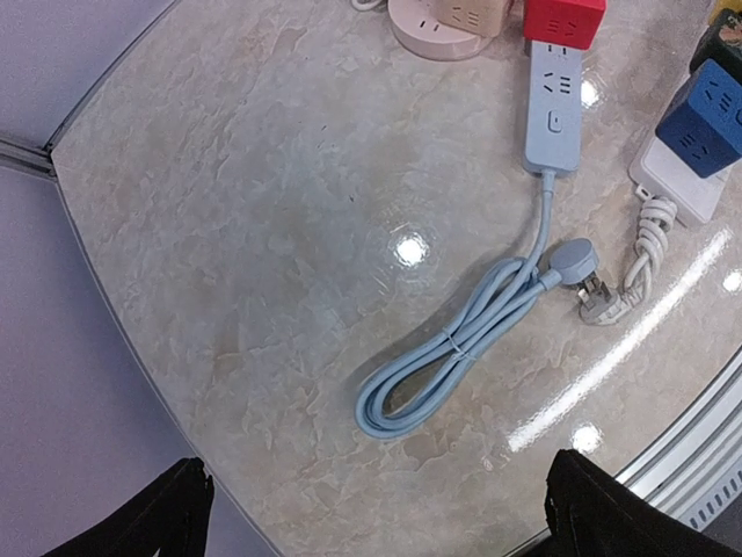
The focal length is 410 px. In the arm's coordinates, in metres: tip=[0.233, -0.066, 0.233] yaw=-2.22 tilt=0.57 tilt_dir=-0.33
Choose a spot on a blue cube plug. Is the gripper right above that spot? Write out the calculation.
Blue cube plug: at (699, 127)
Going straight down, the gripper lands at: (432, 366)
Offset right in the picture ~ 0.206 m
Offset up in the picture ~ 0.160 m
Picture right, in the arm's axes = (cos(yaw), sin(yaw)) = (cos(-2.22), sin(-2.22)) = (-0.605, -0.797)
Picture up, in the arm's axes = (-sin(yaw), cos(yaw)) = (0.797, -0.605)
Move = offset right * picture right + offset up * picture up = 0.206 * (-0.605, -0.797) + 0.160 * (0.797, -0.605) = (0.003, -0.261) m
New position = tip + move = (0.233, -0.066) + (0.003, -0.261) = (0.236, -0.327) m
Length of the move = sqrt(0.003**2 + (-0.261)**2) = 0.261 m
Lined up (within 0.02 m)? 0.261 >= 0.02, so no
